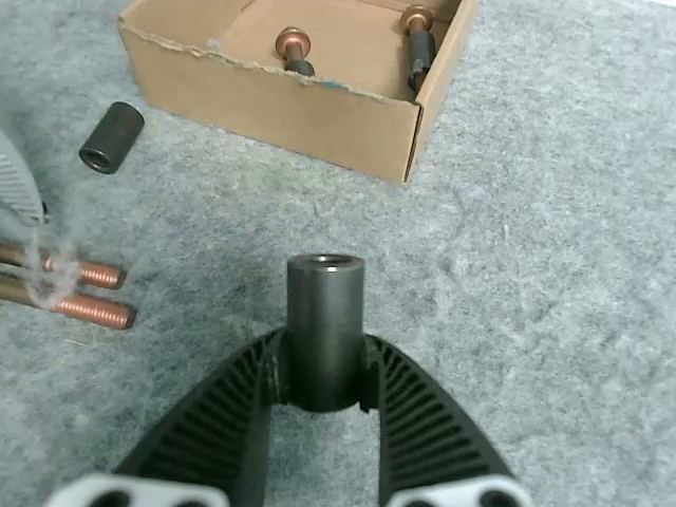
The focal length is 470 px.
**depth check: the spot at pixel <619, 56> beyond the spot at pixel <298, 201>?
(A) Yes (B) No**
A

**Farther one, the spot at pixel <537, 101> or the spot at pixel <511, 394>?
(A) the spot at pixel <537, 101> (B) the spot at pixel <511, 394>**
A

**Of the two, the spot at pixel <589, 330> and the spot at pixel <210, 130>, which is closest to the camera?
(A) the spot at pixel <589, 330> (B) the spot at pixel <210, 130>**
A

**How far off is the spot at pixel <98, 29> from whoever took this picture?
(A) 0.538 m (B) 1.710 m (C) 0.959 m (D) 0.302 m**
D

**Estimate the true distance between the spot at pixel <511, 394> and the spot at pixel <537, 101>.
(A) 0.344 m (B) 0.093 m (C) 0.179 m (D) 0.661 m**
C

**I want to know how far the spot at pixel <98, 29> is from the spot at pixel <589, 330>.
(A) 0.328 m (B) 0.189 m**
A

